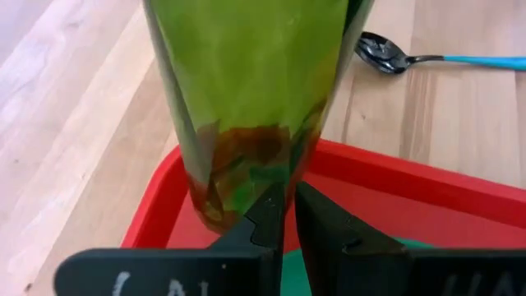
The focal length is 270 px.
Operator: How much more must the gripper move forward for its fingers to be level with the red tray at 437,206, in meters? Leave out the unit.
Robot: 0.069
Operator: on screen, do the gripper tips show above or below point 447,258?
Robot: Above
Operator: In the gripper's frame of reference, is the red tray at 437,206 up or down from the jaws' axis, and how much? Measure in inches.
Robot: down by 1.9
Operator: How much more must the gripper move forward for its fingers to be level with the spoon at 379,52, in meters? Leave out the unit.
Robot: 0.141
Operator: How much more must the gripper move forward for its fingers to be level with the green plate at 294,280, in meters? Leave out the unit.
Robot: 0.024
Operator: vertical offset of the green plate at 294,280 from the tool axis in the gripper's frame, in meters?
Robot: down by 0.069
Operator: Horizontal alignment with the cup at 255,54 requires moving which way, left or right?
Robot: left
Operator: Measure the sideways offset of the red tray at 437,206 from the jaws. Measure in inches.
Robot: right by 4.5
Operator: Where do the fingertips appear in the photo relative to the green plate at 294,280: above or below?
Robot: Above
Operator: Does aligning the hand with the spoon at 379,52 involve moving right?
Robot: Yes
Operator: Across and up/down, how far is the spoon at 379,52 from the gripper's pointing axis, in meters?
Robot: right by 0.085, then up by 0.057
